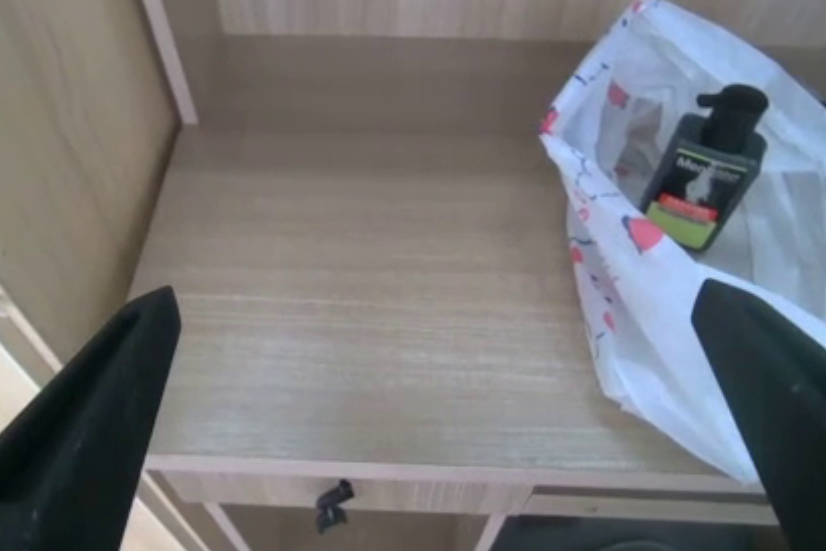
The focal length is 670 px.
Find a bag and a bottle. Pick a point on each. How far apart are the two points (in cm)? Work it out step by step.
Bag: at (806, 250), depth ≈ 49.7 cm
Bottle: at (714, 155), depth ≈ 44.8 cm
Offset across the image ≈ 11.0 cm
Depth offset = 49.7 − 44.8 = 4.9 cm
Distance = √(offset across the image² + depth offset²) = √(11.0² + 4.9²) = 12.0 cm
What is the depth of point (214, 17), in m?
0.640
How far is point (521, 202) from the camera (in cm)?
55.2
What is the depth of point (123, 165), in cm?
52.0
